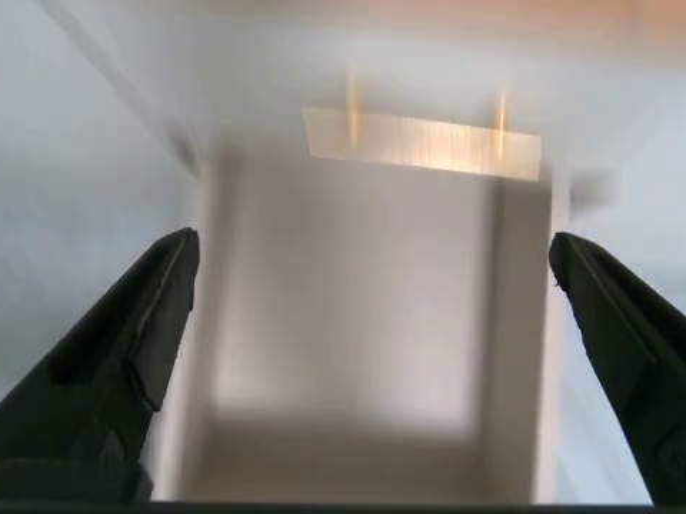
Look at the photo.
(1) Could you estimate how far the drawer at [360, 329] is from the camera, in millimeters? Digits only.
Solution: 511
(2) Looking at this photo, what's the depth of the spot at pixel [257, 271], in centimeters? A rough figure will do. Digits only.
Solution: 51
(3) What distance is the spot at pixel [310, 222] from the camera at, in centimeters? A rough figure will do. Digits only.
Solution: 52
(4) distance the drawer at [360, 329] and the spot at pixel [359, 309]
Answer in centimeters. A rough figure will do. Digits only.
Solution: 2
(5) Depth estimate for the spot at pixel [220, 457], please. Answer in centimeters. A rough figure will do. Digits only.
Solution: 51
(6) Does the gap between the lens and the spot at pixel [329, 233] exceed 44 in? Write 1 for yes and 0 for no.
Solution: 0
